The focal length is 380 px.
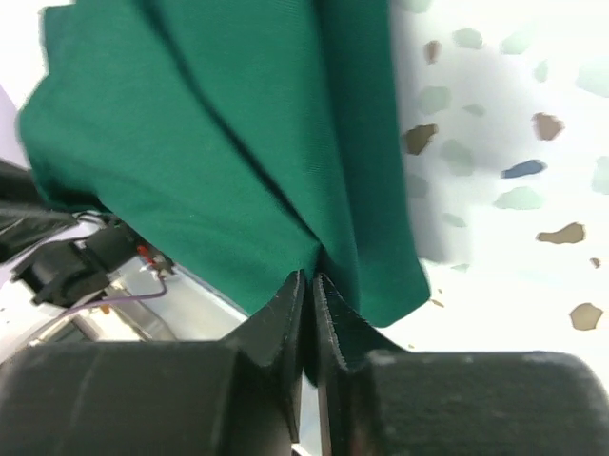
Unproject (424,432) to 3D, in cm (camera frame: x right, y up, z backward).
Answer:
(0.9, -1.6, -2.9)

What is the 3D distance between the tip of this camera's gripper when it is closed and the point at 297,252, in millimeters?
22

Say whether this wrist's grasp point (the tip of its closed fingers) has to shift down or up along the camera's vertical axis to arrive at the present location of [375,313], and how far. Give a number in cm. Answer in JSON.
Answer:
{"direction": "down", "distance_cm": 2.4}

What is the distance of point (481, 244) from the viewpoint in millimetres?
187

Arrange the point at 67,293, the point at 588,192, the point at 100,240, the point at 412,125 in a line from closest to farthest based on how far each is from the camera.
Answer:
1. the point at 588,192
2. the point at 412,125
3. the point at 67,293
4. the point at 100,240

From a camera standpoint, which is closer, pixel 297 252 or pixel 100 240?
pixel 297 252

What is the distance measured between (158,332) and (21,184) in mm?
704

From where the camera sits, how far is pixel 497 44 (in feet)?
0.427

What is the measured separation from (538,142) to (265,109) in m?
0.106

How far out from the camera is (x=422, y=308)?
248mm

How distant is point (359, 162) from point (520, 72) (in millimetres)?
69

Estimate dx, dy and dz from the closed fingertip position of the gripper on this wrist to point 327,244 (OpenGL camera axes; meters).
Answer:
(0.008, 0.014, -0.001)

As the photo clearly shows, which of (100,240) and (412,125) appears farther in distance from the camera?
(100,240)

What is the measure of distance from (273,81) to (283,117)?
0.014 metres

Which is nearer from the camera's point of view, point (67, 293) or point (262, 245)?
point (262, 245)

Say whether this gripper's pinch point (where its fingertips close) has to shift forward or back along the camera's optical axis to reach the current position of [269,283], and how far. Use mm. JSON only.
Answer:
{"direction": "forward", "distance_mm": 34}

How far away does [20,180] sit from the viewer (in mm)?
282

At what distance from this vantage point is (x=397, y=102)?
0.160m

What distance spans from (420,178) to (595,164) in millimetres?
72

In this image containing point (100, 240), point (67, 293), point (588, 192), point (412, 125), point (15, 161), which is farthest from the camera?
point (15, 161)

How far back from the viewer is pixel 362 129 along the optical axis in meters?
0.162

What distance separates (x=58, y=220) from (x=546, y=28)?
0.326 m

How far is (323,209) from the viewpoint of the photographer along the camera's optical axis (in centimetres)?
14.8

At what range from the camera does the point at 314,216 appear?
0.149 m

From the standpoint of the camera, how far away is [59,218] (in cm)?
28.7

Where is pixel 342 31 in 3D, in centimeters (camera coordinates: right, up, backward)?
(1.2, 7.9, -14.4)

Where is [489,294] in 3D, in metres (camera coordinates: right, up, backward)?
(0.097, -0.033, -0.203)
